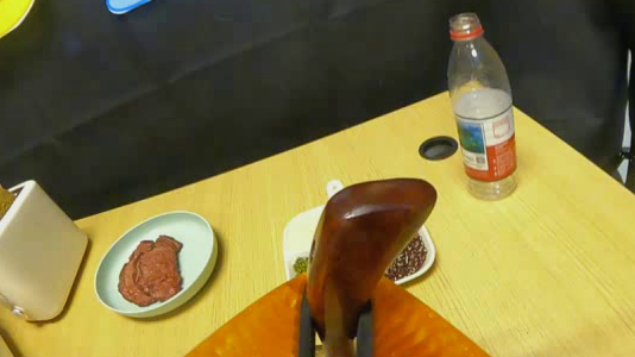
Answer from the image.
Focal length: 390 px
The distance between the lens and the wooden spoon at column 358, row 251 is 10.0cm.
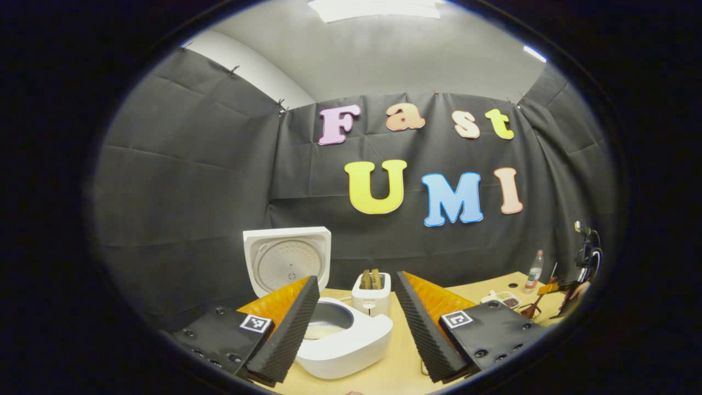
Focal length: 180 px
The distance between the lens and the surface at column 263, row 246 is 41.2cm.
